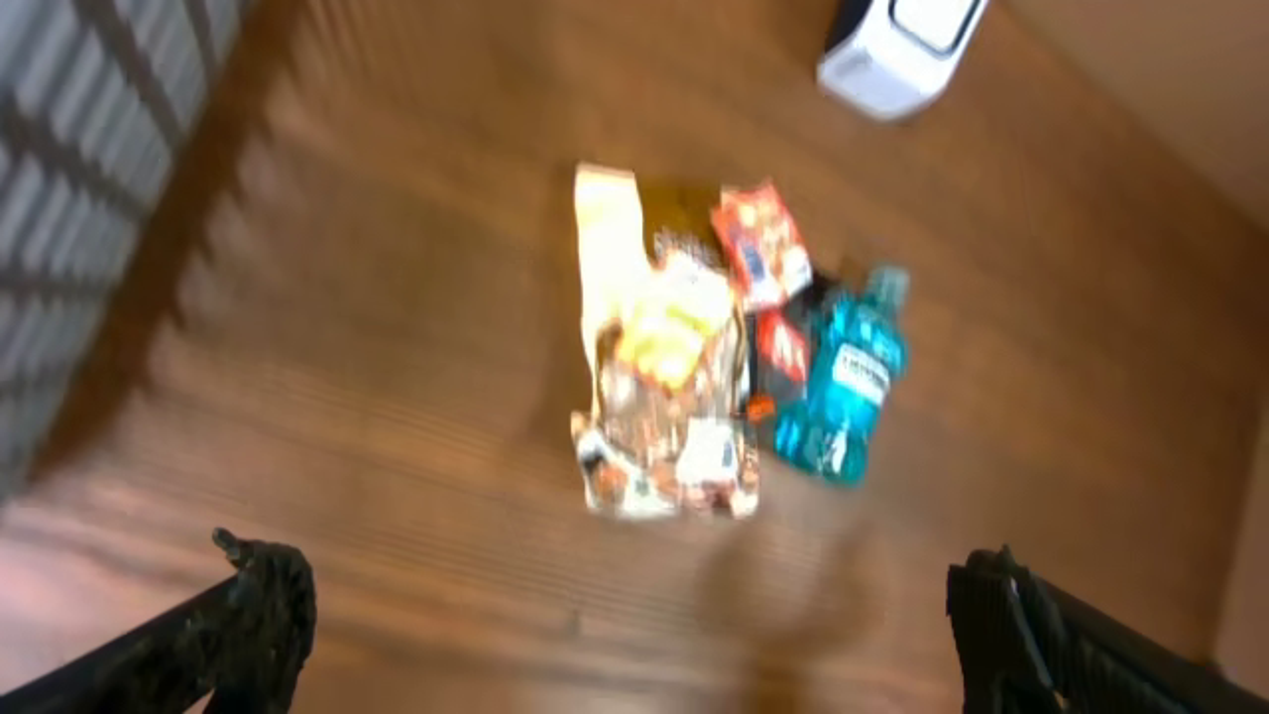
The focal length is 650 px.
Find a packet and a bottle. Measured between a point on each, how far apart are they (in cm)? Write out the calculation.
Packet: at (667, 455), depth ~ 42.5 cm
Bottle: at (825, 425), depth ~ 47.6 cm
Gap across the image ~ 12.1 cm
Depth gap = 47.6 - 42.5 = 5.1 cm
Straight-line distance = sqrt(gap across the image**2 + depth gap**2) = sqrt(12.1**2 + 5.1**2) = 13.1 cm
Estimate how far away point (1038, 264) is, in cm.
62.3
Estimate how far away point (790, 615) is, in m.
0.508
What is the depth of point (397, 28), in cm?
37.1
